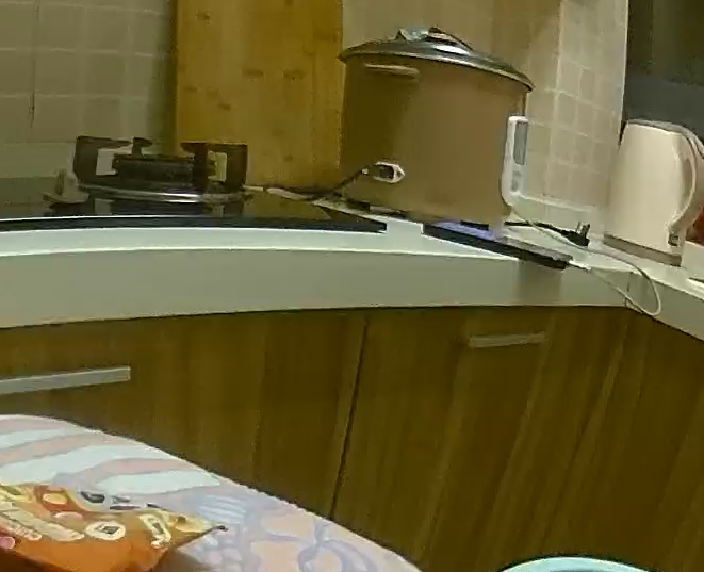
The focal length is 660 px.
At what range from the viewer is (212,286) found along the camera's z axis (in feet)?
1.569

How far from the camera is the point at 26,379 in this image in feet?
1.349

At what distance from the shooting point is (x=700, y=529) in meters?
0.753

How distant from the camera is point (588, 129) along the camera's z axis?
4.570 feet

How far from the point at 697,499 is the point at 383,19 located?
0.995 m

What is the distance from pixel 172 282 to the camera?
45.7 centimetres

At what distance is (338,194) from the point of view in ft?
2.973

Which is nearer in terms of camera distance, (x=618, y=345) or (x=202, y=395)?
(x=202, y=395)

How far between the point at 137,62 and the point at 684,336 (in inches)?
35.09

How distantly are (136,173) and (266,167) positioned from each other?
0.378m

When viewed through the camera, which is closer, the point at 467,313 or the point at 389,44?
the point at 467,313

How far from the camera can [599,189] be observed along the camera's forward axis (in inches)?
57.54

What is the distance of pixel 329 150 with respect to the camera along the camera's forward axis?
3.781ft

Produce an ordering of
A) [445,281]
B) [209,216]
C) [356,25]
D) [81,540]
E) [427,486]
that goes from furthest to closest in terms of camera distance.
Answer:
[356,25], [427,486], [445,281], [209,216], [81,540]

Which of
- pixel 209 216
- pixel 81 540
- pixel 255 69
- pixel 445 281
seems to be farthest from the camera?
pixel 255 69

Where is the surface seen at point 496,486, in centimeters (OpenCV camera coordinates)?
(19.8, 25.0, 81.9)

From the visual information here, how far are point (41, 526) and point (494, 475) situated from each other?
687mm

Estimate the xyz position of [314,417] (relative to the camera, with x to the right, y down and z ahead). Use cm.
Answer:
(-3.3, 11.9, 59.3)

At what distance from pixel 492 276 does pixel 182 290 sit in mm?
335

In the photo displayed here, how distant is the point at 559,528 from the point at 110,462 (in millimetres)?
803

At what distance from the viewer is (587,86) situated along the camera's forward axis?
4.478 ft

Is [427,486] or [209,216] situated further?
[427,486]

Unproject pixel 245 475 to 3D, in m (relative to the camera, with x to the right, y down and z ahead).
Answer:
(-0.093, 0.169, 0.563)
